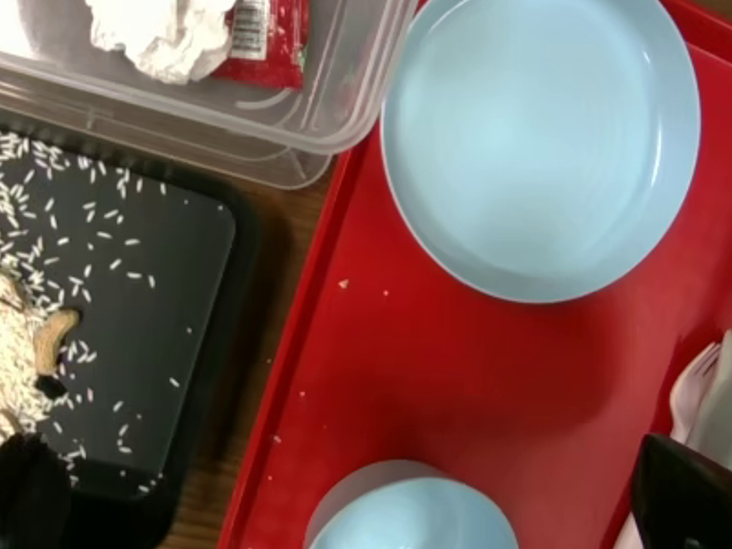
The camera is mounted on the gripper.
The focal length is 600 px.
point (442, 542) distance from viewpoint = 35.0cm
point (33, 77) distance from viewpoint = 26.8cm
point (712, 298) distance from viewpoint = 37.8cm
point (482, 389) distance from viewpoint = 34.9cm
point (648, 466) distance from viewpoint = 9.3cm
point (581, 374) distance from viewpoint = 36.4cm
